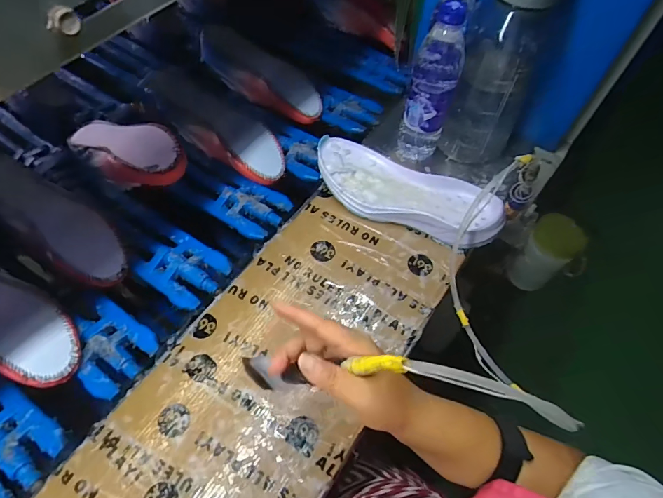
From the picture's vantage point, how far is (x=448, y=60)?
0.510 m

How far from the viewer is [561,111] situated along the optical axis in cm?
62.6

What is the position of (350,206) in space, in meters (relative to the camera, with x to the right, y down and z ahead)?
(0.027, -0.061, 0.574)

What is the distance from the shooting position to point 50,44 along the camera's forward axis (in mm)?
265

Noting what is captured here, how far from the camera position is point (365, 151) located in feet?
2.017

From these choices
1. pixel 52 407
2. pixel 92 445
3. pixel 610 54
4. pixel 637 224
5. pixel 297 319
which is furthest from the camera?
pixel 637 224

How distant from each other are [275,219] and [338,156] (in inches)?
5.44

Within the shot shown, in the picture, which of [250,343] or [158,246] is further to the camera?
[158,246]

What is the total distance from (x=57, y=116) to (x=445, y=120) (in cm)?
66.0

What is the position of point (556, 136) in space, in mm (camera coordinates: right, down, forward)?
(373, -187, 668)

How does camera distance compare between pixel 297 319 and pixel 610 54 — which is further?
pixel 610 54

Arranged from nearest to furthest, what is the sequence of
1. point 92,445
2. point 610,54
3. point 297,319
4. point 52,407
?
1. point 297,319
2. point 92,445
3. point 52,407
4. point 610,54

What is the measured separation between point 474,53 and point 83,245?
595 mm

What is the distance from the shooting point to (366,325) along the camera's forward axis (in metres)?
0.503

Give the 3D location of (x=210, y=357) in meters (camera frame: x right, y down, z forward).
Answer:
(-0.143, 0.128, 0.476)

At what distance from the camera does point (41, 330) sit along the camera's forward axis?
0.488 m

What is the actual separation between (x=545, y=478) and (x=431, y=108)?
1.483 feet

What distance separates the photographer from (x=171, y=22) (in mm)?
849

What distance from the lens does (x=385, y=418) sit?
0.289m

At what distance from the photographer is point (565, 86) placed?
0.602m

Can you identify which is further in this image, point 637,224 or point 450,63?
point 637,224

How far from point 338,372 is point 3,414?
0.449 m

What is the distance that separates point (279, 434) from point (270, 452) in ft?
0.065
